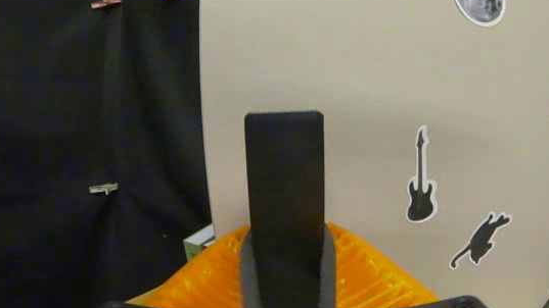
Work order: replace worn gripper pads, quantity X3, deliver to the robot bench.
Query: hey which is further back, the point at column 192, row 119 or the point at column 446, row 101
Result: the point at column 192, row 119
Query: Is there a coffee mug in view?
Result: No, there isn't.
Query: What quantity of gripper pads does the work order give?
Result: The work order gives a quantity of X3.
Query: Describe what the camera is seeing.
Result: A plain pale surface fills the right side, with guitar, cat and moon pictures on it, and dark fabric with small clips hangs on the left. In the middle, a black upright piece stands in front of shiny orange material at the bottom of the view.
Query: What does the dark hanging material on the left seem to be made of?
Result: It seems to be made of cloth.
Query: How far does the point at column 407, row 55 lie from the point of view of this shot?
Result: ~15.7 centimetres
